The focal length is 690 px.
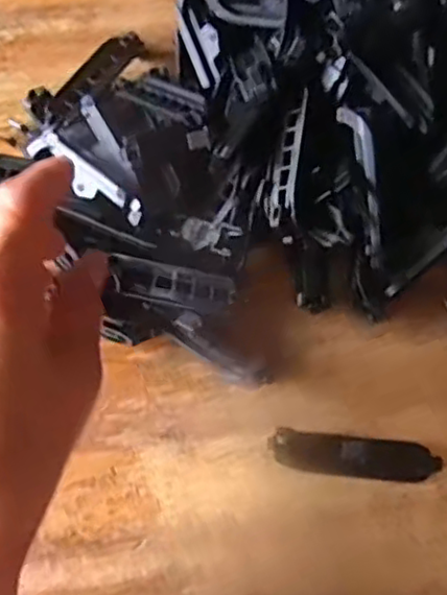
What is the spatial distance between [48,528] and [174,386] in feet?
0.27

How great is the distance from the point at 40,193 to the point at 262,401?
0.14 metres

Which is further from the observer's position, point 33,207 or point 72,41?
point 72,41

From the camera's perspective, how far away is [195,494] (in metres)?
0.30

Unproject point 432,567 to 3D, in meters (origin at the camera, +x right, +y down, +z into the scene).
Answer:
(0.090, 0.116, 0.290)

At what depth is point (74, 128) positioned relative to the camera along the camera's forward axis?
361mm

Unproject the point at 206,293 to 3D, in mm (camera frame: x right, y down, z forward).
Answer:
(-8, -1, 323)

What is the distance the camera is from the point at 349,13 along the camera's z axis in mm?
323

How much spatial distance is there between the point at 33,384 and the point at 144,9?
28.1 centimetres

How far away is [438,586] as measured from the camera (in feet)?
0.94

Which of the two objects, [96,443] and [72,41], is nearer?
[96,443]

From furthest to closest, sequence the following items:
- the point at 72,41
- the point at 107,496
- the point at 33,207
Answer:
the point at 72,41, the point at 107,496, the point at 33,207

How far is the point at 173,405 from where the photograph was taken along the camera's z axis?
31.8 cm

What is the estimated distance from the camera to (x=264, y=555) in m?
0.29

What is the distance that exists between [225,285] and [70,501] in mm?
118

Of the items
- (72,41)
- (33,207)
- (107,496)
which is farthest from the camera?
(72,41)

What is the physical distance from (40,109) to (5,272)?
0.617 ft

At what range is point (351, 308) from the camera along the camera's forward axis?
0.34m

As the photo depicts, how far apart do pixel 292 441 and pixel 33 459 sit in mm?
127

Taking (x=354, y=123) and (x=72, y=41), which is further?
(x=72, y=41)

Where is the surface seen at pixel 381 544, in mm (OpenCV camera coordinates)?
(69, 107, 295)

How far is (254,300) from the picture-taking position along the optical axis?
0.34 meters

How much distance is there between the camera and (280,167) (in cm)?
32.4
